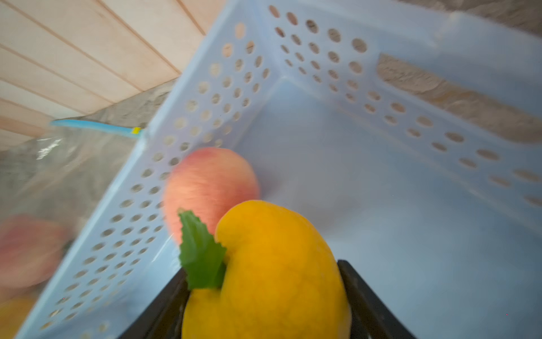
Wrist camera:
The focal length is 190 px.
[INFO] the pink peach at [209, 185] z distance from camera: 11.8 cm
[INFO] distance camera to the yellow peach at [272, 269]: 6.8 cm
[INFO] pixel [472, 223] observed depth: 11.5 cm
[INFO] which nearer pixel [37, 90] or pixel [270, 241]: pixel [270, 241]
